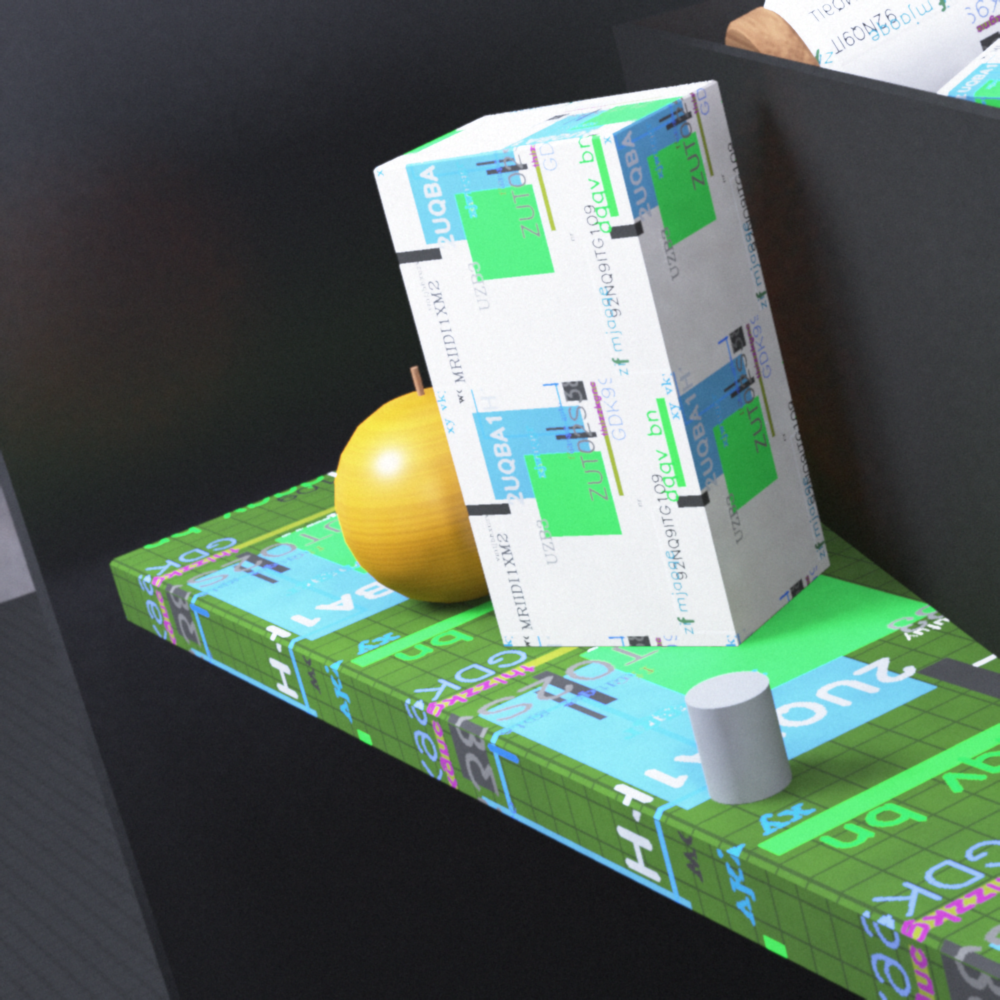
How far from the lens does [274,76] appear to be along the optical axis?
1176 mm

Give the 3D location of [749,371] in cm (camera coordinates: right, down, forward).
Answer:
(8.0, -4.1, 81.2)

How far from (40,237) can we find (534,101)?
0.847 ft

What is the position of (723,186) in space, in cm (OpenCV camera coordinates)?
(7.0, -9.9, 80.3)

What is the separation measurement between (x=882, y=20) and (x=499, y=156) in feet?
0.588

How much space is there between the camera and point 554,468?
0.815m

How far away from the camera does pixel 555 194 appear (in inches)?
30.47

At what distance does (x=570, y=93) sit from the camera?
4.103ft

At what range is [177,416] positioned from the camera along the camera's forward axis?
3.860 ft

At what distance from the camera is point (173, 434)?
1177 millimetres

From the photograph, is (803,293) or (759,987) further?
(759,987)

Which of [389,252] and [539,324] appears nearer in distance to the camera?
[539,324]

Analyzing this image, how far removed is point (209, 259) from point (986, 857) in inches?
25.02

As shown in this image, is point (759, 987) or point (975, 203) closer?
point (975, 203)

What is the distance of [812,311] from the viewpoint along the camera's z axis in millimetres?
823

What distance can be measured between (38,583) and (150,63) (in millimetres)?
242

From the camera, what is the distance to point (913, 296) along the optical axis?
71.5 centimetres

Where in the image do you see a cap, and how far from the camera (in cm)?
[738,738], 68.4 cm
